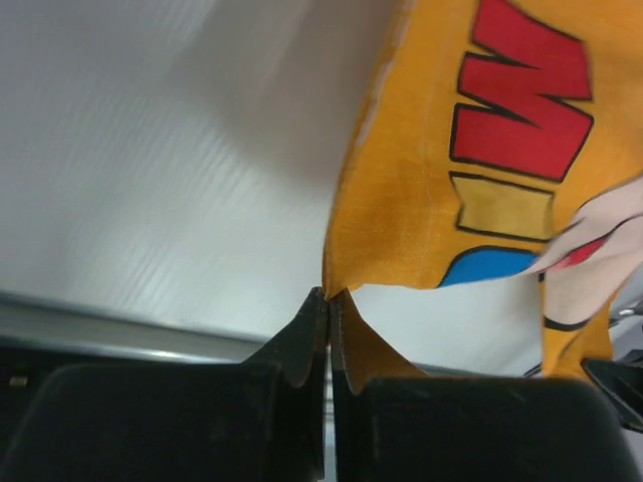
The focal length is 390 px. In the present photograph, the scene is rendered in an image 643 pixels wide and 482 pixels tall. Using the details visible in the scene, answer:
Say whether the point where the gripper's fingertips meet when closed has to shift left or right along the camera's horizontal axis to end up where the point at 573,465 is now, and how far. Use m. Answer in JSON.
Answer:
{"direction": "right", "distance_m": 0.017}

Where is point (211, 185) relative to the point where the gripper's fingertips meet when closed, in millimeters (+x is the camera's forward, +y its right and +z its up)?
(38, -56, 46)

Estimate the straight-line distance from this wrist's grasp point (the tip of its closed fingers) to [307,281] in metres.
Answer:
0.115

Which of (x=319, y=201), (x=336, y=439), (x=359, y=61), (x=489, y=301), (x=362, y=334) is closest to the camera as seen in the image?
(x=336, y=439)

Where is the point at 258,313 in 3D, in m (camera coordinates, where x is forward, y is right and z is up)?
(0.267, -0.046, -0.049)

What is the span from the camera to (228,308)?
0.251 meters

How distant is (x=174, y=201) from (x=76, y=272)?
61mm

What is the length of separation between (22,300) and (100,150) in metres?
0.094

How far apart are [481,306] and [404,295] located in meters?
0.120

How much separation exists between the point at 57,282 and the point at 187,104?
0.112m

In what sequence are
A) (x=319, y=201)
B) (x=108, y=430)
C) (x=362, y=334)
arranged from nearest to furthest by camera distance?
(x=108, y=430) < (x=362, y=334) < (x=319, y=201)

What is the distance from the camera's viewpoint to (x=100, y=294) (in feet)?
0.675

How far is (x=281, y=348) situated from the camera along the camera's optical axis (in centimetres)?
8.4

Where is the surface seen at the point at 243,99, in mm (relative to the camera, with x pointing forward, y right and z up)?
(166, -35, 60)

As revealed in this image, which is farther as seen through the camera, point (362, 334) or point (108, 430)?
point (362, 334)

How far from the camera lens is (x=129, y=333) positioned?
0.231 metres

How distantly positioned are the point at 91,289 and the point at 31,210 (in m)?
0.055

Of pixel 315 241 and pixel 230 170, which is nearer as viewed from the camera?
pixel 230 170

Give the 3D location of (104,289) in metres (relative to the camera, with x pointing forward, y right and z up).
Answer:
(0.205, -0.117, -0.025)

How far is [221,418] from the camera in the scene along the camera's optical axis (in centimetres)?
3.1

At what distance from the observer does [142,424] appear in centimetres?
3.1

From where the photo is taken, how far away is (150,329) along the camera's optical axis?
23.8 cm

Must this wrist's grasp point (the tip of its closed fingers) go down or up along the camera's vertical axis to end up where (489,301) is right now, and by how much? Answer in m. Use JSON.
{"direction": "down", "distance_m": 0.041}

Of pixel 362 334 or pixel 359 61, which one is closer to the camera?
pixel 362 334

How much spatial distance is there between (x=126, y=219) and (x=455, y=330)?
1.105 ft

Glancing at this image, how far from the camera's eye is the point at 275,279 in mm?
250

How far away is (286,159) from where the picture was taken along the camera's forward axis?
0.633 ft
